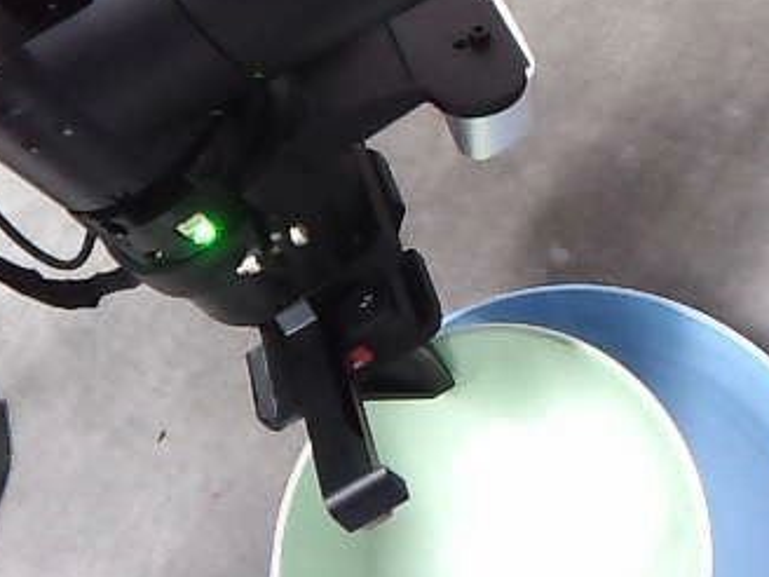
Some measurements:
Suppose the picture is rotated 270 degrees counterclockwise. Is the bowl at (507, 573) then in the top or bottom half?

Bottom

Suppose you trimmed away the right half of the picture. Would most of the bowl at (507, 573) remain?

No

